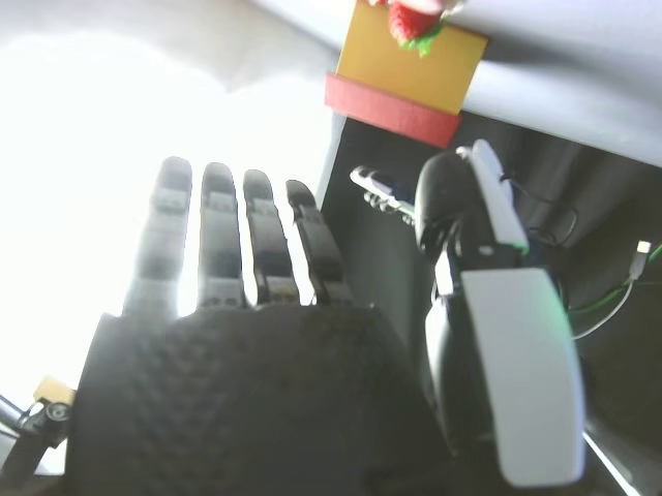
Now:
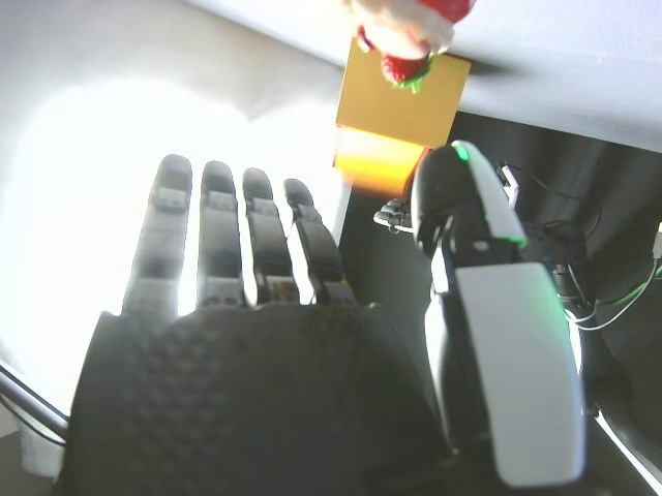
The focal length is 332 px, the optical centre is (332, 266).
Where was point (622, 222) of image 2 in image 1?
[590, 225]
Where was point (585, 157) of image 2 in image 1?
[560, 160]
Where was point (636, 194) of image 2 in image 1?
[605, 198]
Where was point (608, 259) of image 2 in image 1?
[575, 260]
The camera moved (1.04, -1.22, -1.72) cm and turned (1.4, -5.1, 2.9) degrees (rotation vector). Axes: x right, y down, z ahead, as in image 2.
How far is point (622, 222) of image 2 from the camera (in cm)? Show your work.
Same point in image 1: (590, 225)
Lens distortion: too large to triangulate
Depth by eye ~ 70.6 cm
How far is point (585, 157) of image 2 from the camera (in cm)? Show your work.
Same point in image 1: (560, 160)
Lens distortion: too large to triangulate
Depth by eye ~ 72.1 cm
